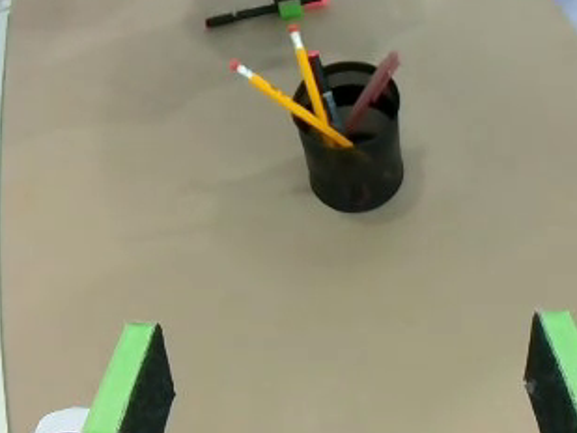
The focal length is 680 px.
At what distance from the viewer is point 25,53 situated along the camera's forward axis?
0.740 metres

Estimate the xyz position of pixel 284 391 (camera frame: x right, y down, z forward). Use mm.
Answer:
(-4, 133, 505)

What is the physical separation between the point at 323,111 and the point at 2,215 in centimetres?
34.0

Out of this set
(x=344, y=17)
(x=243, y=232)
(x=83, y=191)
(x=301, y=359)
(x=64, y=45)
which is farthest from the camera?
(x=64, y=45)

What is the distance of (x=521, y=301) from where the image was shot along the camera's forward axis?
504 mm

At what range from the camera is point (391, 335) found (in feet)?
1.676

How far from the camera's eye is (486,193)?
21.81 inches

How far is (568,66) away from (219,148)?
342 mm

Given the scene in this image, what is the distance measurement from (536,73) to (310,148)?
0.808 feet

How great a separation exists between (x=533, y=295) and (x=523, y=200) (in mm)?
85

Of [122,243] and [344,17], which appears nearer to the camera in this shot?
[122,243]

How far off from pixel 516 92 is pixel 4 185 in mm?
511

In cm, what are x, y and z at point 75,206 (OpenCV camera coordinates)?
(-20.1, -0.7, 62.3)

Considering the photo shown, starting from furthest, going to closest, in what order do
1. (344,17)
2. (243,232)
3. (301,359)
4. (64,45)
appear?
(64,45), (344,17), (243,232), (301,359)

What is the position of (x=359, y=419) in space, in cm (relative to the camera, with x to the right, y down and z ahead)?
(5.0, 15.0, 48.5)

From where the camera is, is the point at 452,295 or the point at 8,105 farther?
the point at 8,105

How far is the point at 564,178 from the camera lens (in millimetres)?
546

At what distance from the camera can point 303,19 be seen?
0.687 metres

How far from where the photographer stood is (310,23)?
684 mm

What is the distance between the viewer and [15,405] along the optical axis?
21.03 inches

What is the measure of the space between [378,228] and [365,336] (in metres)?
0.094

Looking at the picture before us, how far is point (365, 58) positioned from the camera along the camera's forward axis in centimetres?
64.7
